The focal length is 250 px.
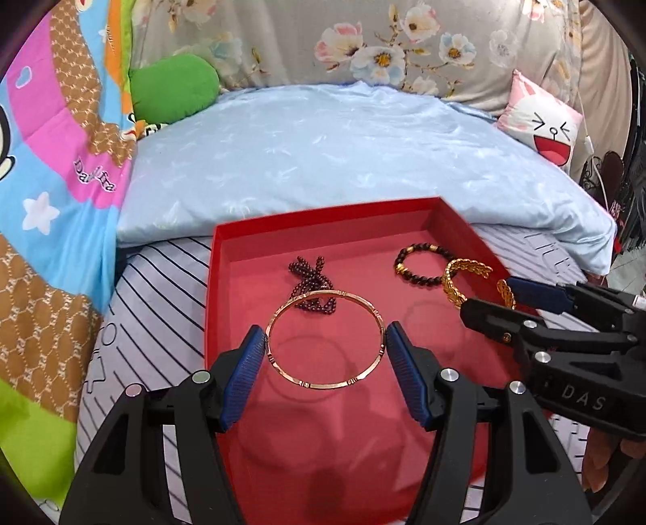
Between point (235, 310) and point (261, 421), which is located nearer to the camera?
point (261, 421)

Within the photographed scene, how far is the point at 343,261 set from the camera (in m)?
0.245

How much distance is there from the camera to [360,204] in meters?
0.235

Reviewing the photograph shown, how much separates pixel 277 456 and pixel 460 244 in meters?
0.257

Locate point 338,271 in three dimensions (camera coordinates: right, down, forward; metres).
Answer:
(0.014, 0.009, 0.235)

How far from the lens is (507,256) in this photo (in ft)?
0.825

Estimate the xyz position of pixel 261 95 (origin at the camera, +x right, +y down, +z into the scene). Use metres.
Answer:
(-0.207, -0.563, 0.685)

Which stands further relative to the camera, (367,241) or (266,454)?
(367,241)

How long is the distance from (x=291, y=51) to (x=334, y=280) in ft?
2.936

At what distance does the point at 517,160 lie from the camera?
0.458 m

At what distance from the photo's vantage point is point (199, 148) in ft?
1.234

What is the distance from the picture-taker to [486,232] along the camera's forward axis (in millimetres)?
282

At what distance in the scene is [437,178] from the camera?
1.029 ft

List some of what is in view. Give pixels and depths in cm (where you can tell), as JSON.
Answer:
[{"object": "red box", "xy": [323, 228], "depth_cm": 24.4}, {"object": "rose-gold bangle", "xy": [319, 292]}, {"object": "dark bead bracelet", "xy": [418, 279]}, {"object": "green cushion", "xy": [174, 87], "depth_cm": 52.8}, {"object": "light-blue quilted cover", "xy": [323, 154], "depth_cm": 34.6}, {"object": "purple bead strand", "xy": [309, 271]}]

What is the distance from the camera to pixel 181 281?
0.736 ft

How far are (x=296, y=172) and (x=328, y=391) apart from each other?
25.7cm

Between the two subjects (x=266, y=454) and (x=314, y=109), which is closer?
(x=266, y=454)

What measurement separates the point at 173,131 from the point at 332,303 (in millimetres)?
615
